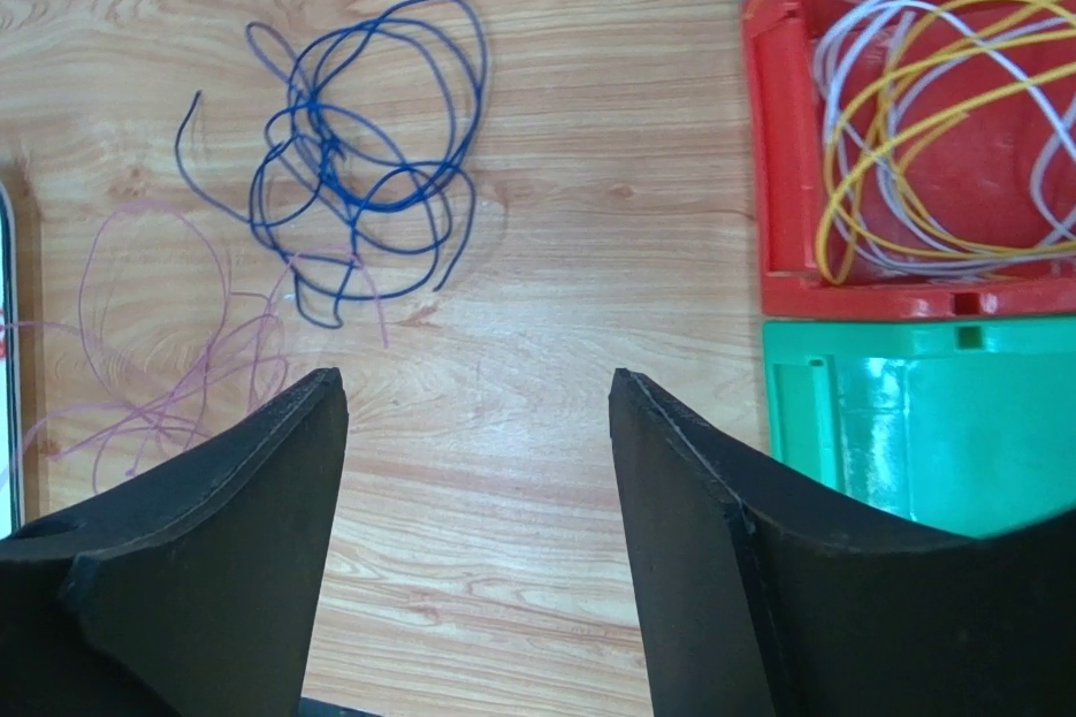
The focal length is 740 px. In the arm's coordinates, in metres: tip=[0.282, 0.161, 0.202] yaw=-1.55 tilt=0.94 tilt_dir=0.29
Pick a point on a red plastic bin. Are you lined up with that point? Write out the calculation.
Red plastic bin: at (985, 151)
Where the gripper would land if lowered vertically: (627, 342)
Gap right in the image ≈ 0.136 m
Gap up in the image ≈ 0.072 m
Image right, in the arm's axes = (cos(yaw), sin(yaw)) = (cos(-1.55), sin(-1.55)) = (0.021, -1.000)
Image up, in the arm's axes = (-sin(yaw), cos(yaw)) = (1.000, 0.021)
Move = gap right × image right + gap up × image up = 0.136 × (0.021, -1.000) + 0.072 × (1.000, 0.021) = (0.075, -0.134) m
Goal = tip + move = (0.282, 0.161) + (0.075, -0.134) = (0.357, 0.027) m
Distance to move = √(0.075² + (-0.134)²) = 0.154 m
Lined up (within 0.02 m)? 0.154 ≥ 0.02, so no
